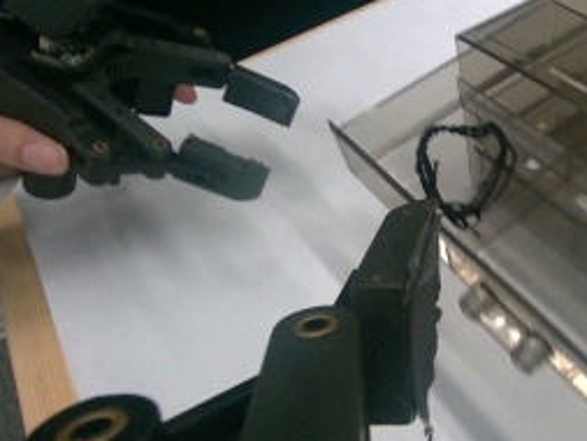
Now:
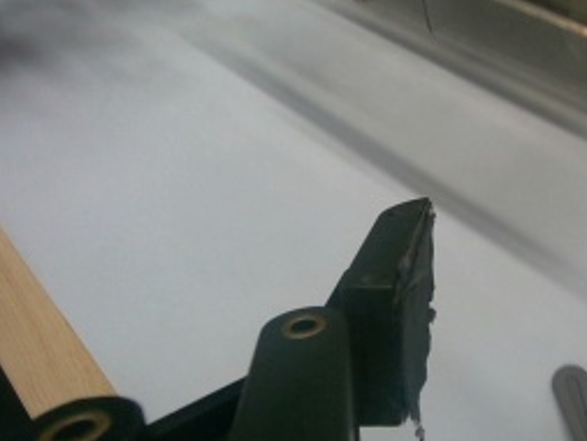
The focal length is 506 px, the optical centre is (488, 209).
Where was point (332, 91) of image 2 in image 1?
[447, 337]
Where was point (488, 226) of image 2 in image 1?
out of view
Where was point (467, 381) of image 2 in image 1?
out of view
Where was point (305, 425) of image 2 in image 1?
on the gripper
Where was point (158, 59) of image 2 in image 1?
[272, 257]
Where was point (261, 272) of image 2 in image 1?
out of view
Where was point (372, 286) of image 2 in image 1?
on the gripper
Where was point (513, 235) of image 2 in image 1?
out of view
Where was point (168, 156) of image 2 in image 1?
hidden
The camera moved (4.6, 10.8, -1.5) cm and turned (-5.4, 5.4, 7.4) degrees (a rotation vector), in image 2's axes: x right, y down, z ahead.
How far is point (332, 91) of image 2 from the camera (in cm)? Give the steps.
Match in image 1: (447, 337)
Lens distortion: small
Without the rotation = (447, 337) rotated by (5.4, -5.4, -7.4) degrees = (414, 296)
Shift in y = 296 - 91 = 205 px
Pixels from centre = 296 - 209 = 87 px
Depth = (focal length * move down - pixels from centre * move ahead) / shift = (506 * 10.8 - 87 * (-1.5)) / 205 = (5464.8 - (-130.5)) / 205 = 5595.3 / 205 = 27.3 cm
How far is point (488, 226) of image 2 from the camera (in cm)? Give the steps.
Match in image 1: out of view, so can't triangulate
Depth: about 21.7 cm
